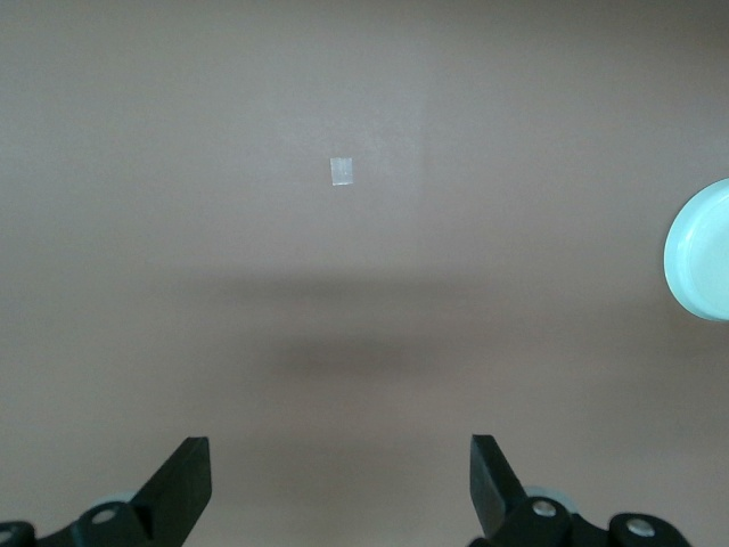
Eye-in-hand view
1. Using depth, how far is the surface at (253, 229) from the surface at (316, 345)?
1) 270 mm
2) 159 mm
2
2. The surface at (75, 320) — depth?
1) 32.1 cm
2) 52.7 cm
2
